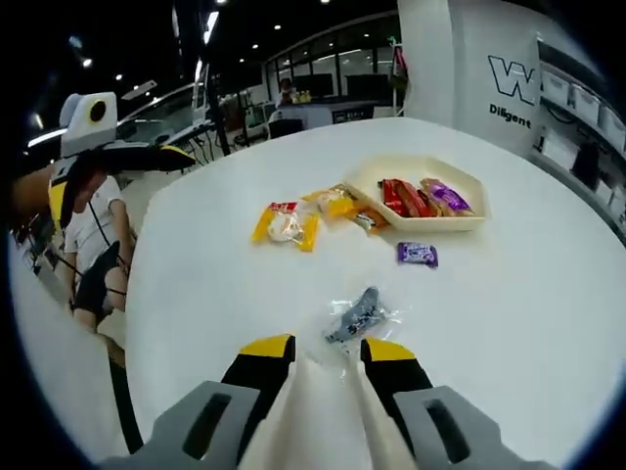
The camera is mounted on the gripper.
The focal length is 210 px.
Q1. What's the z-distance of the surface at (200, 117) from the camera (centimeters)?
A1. 61.9 centimeters.

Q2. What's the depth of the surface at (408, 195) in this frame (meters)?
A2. 0.234 meters.

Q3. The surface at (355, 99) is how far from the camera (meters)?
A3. 2.107 meters.

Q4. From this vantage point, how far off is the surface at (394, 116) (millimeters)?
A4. 2177 millimeters.

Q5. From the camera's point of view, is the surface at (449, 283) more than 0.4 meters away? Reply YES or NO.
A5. NO.

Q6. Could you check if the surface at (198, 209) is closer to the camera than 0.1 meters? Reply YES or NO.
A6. NO.

